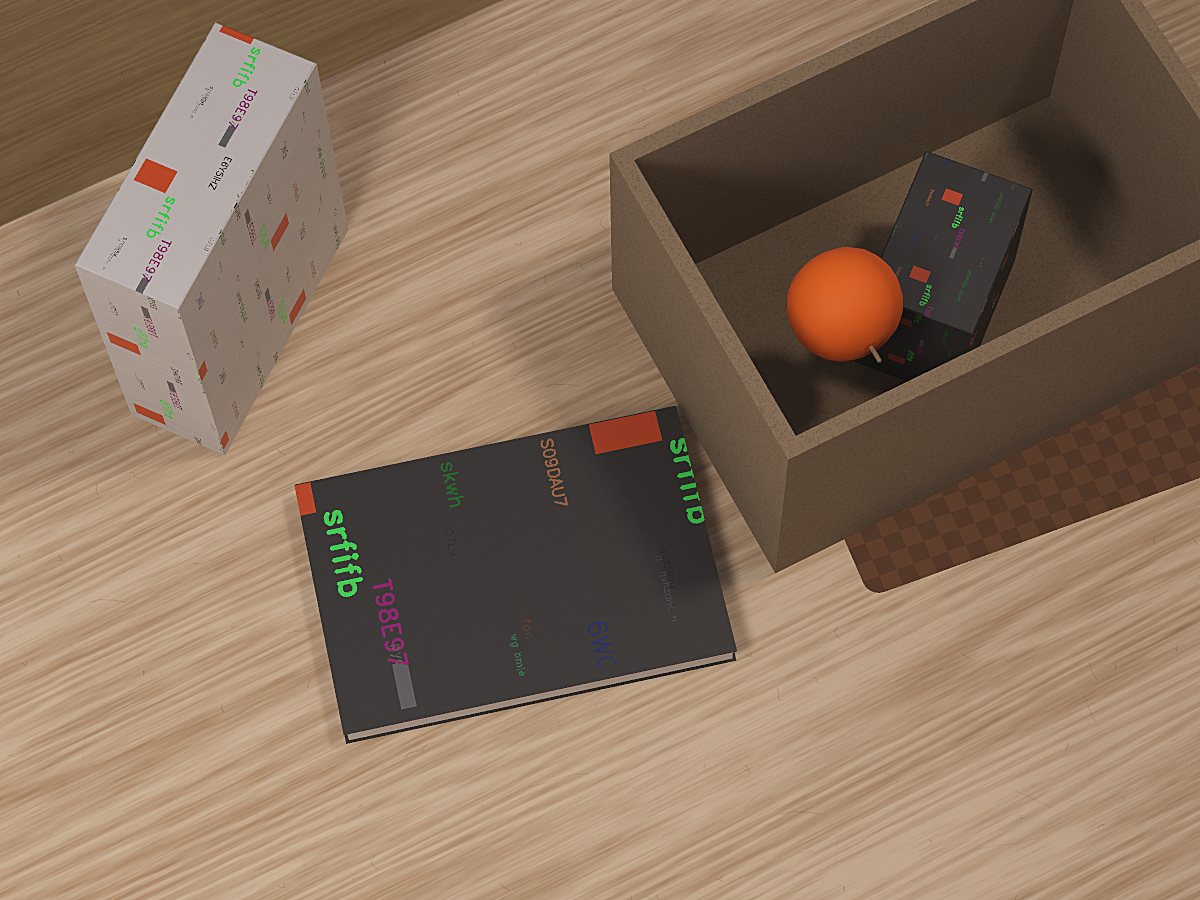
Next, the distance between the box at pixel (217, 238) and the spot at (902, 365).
0.41 meters

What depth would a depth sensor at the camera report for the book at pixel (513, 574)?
1.77 meters

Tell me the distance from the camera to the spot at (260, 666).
1.77 meters

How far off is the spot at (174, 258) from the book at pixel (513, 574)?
0.27 meters

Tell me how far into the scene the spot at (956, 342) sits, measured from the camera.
1.76 meters

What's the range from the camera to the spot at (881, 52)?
1.73 meters

